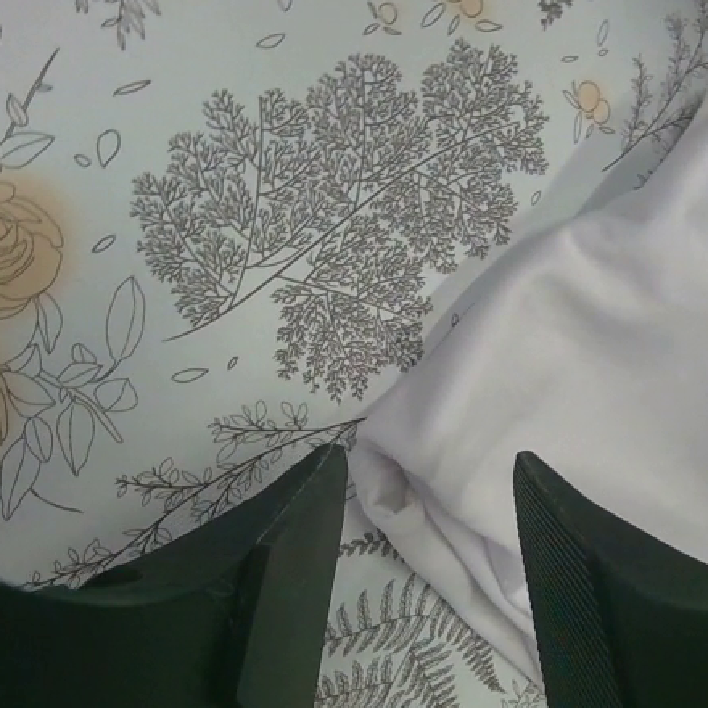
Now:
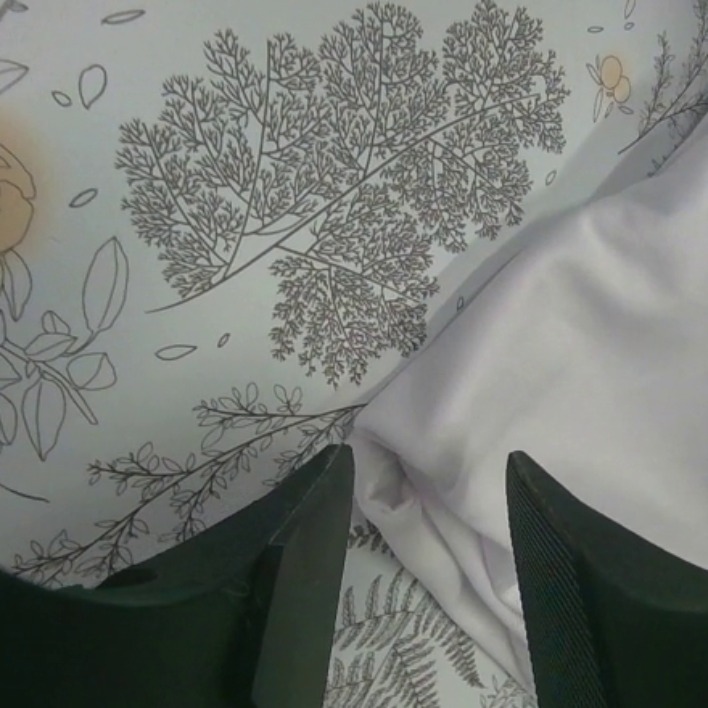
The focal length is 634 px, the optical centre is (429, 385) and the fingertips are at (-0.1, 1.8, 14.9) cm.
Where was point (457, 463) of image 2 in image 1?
[453, 468]
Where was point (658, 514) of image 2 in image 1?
[666, 514]
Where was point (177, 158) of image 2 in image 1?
[184, 204]
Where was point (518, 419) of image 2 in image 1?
[514, 424]
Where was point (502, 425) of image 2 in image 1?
[498, 431]
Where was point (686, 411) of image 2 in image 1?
[682, 412]
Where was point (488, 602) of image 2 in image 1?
[500, 605]
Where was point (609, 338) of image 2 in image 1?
[597, 345]
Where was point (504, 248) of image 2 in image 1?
[493, 267]
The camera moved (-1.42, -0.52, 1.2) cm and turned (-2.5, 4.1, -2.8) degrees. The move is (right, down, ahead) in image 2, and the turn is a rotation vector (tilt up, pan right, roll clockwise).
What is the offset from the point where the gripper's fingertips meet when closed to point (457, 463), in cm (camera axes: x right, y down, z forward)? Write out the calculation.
Same point in image 1: (453, 468)
Lens distortion: small
Without the rotation = (453, 468) rotated by (2.5, -4.1, 2.8) degrees = (404, 440)
Parallax in x = 404 - 457 = -53 px
Pixels from centre = 404 - 429 = -25 px
Depth = (focal length * move right - pixels from centre * move ahead) / parallax = (634 * (-1.42) - (-25) * 1.2) / (-53) = (-900.28 - (-30)) / (-53) = -870.28 / (-53) = 16.4 cm
Right of the camera = (x - centre x) * depth / focal length = (457 - 429) * 16.4 / 634 = 0.7 cm
Down from the camera = (y - centre y) * depth / focal length = (463 - 385) * 16.4 / 634 = 2.0 cm
From the fingertips = (right, down, depth) - fingertips = (0.7, 2.0, 16.4) - (-0.1, 1.8, 14.9) = (0.8, 0.2, 1.5) cm
Between the fingers? maybe
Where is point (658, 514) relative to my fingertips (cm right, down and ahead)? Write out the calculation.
Same point in image 1: (666, 514)
Lens distortion: small
Without the rotation = (666, 514) rotated by (2.5, -4.1, 2.8) degrees = (608, 493)
Parallax in x = 608 - 658 = -50 px
Pixels from centre = 608 - 429 = 179 px
Depth = (focal length * move right - pixels from centre * move ahead) / parallax = (634 * (-1.42) - 179 * 1.2) / (-50) = (-900.28 - 214.8) / (-50) = -1115.08 / (-50) = 22.3 cm
Right of the camera = (x - centre x) * depth / focal length = (658 - 429) * 22.3 / 634 = 8.1 cm
Down from the camera = (y - centre y) * depth / focal length = (514 - 385) * 22.3 / 634 = 4.5 cm
From the fingertips = (right, down, depth) - fingertips = (8.1, 4.5, 22.3) - (-0.1, 1.8, 14.9) = (8.2, 2.7, 7.4) cm
Between the fingers? no
